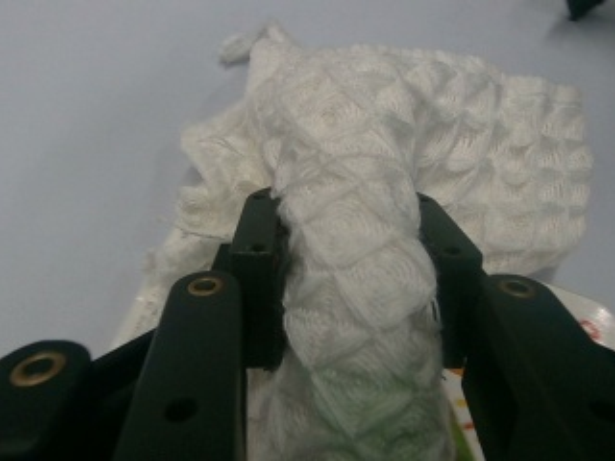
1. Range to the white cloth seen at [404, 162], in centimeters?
8.5 centimeters
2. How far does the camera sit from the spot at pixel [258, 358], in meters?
0.079 meters
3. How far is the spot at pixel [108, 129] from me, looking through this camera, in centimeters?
14.1 centimeters
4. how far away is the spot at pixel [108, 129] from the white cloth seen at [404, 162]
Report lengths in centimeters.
10.6 centimeters
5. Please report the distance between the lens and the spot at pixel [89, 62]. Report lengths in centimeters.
15.1 centimeters
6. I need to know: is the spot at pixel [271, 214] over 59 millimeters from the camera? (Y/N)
Y
